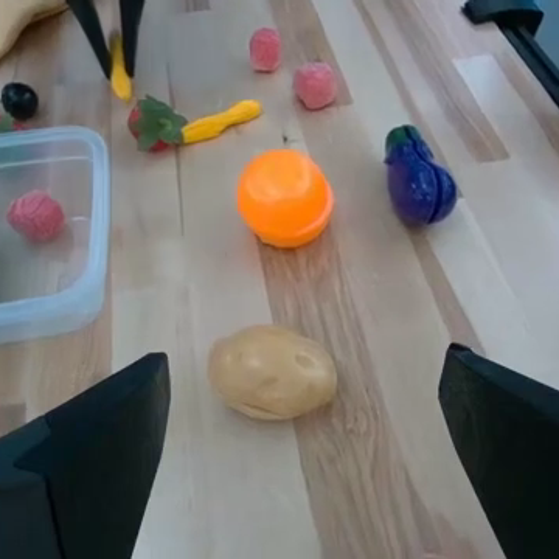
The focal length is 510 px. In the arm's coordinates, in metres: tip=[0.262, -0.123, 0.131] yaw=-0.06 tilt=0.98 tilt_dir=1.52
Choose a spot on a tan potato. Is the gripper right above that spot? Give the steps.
Tan potato: at (272, 370)
Going straight down, the gripper lands at: (279, 513)
Error right in the picture ≈ -0.004 m
Error up in the picture ≈ 0.052 m
Picture right, in the arm's axes = (cos(yaw), sin(yaw)) = (cos(-0.06), sin(-0.06)) = (0.998, -0.060)
Picture up, in the arm's axes = (-sin(yaw), cos(yaw)) = (0.060, 0.998)
Move = error right × picture right + error up × picture up = -0.004 × (0.998, -0.060) + 0.052 × (0.060, 0.998) = (-0.001, 0.052) m
Target = tip + move = (0.262, -0.123) + (-0.001, 0.052) = (0.261, -0.071) m
Distance to move = √((-0.001)² + 0.052²) = 0.052 m
Lined up (within 0.02 m)? 0.052 ≥ 0.02, so no
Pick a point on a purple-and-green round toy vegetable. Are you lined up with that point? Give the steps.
Purple-and-green round toy vegetable: at (421, 180)
Going straight down, the gripper lands at: (279, 513)
Error right in the picture ≈ 0.081 m
Error up in the picture ≈ 0.164 m
Picture right, in the arm's axes = (cos(yaw), sin(yaw)) = (cos(-0.06), sin(-0.06)) = (0.998, -0.060)
Picture up, in the arm's axes = (-sin(yaw), cos(yaw)) = (0.060, 0.998)
Move = error right × picture right + error up × picture up = 0.081 × (0.998, -0.060) + 0.164 × (0.060, 0.998) = (0.091, 0.159) m
Target = tip + move = (0.262, -0.123) + (0.091, 0.159) = (0.353, 0.036) m
Distance to move = √(0.091² + 0.159²) = 0.183 m
Lined up (within 0.02 m)? 0.183 ≥ 0.02, so no
